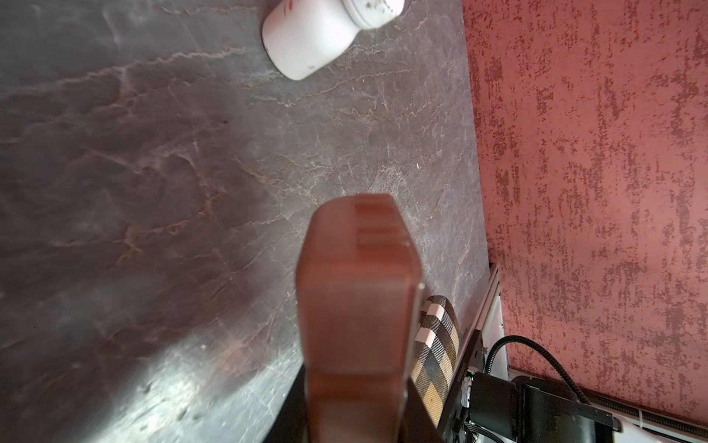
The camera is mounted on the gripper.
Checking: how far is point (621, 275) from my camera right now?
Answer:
18.3 inches
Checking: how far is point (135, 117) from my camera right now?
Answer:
3.9 inches
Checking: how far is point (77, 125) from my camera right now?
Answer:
3.4 inches
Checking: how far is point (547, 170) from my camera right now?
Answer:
19.1 inches
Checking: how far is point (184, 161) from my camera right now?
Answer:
4.3 inches
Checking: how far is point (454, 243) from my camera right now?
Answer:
14.8 inches
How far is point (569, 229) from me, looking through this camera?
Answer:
19.3 inches
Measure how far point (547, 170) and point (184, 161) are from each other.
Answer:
23.4 inches
